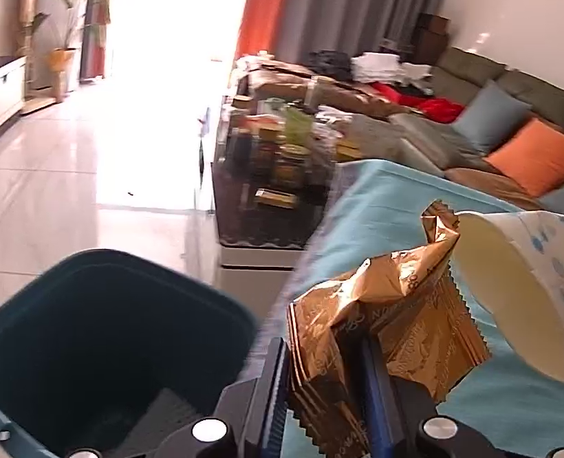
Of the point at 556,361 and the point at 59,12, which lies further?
the point at 59,12

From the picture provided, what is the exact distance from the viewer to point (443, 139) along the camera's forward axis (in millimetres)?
2138

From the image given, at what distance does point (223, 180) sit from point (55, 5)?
8.784ft

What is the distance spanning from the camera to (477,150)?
2.170 metres

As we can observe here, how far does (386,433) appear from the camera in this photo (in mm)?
75

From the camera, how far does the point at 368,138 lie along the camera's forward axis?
3.985ft

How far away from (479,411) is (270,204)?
0.857m

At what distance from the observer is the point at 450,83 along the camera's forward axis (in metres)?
2.875

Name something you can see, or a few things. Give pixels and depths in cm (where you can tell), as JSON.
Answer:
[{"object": "crumpled gold snack wrapper", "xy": [386, 321], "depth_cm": 11.8}, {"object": "cup", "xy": [531, 293], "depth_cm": 16.7}, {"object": "dark teal bin", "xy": [98, 342]}, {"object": "sofa", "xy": [558, 142], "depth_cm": 179.6}]

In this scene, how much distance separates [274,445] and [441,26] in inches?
166.70

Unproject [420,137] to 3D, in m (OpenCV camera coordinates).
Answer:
(0.739, -0.500, 2.160)

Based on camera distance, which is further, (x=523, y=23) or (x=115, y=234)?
(x=523, y=23)

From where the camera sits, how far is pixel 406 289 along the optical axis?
118 millimetres

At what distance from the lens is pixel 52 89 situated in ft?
9.340

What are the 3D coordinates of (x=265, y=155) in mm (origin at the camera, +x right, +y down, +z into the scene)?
(-48, -205, 1176)

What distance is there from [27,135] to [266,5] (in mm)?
2366

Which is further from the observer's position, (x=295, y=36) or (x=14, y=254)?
(x=295, y=36)

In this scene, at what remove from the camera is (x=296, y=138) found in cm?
125.5
